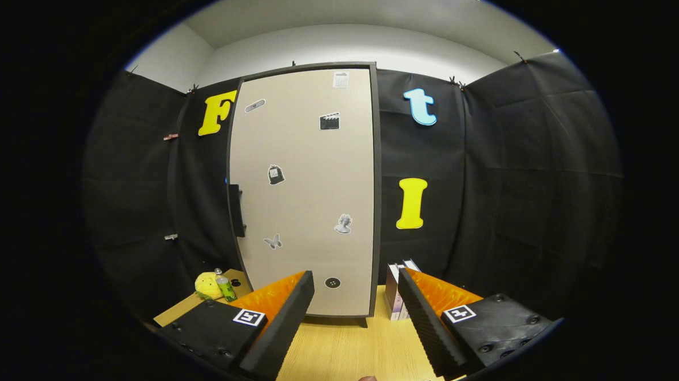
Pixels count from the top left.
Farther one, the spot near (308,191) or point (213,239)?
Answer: Point (213,239)
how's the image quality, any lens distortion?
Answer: Strong fisheye, dark corners
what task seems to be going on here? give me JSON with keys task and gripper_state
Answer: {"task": "unclear, gripper is facing a light panel with stickers and isn't holding anything", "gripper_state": "open"}
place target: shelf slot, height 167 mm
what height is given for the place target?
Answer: 167 mm
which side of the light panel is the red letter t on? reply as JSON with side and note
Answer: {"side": "right", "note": "the letter t is light blue, not red"}
